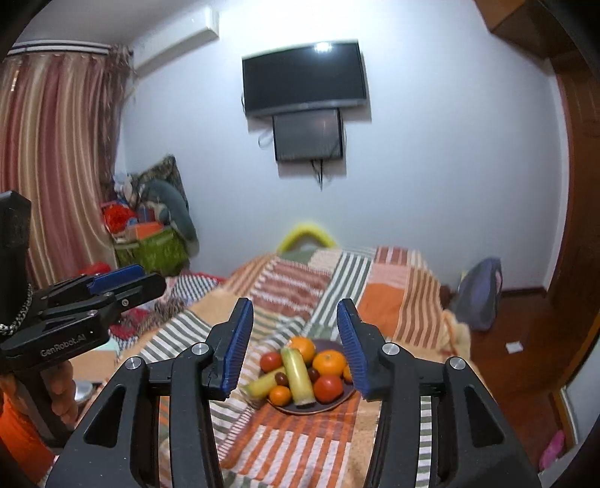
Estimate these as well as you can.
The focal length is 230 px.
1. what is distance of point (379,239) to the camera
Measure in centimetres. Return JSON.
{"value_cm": 137.1}
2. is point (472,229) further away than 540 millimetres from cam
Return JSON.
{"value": true}
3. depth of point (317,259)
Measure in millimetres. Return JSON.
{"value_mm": 732}
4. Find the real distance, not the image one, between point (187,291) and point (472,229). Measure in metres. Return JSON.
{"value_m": 1.683}
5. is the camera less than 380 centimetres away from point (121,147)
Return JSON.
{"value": true}
